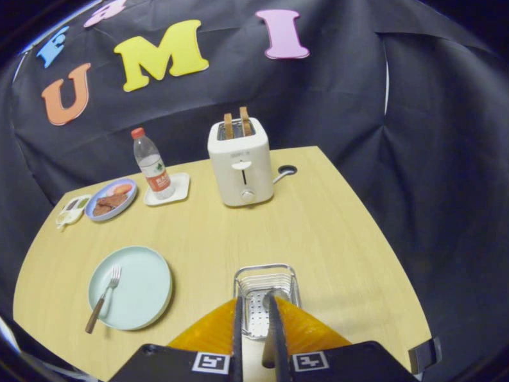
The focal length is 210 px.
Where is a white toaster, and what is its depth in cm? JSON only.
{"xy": [240, 153], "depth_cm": 38.0}
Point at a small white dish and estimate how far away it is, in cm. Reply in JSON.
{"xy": [180, 179], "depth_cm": 61.6}
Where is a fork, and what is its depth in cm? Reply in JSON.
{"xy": [117, 269], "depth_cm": 35.0}
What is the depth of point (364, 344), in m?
0.063
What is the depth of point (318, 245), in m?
0.379
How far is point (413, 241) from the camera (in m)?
0.684
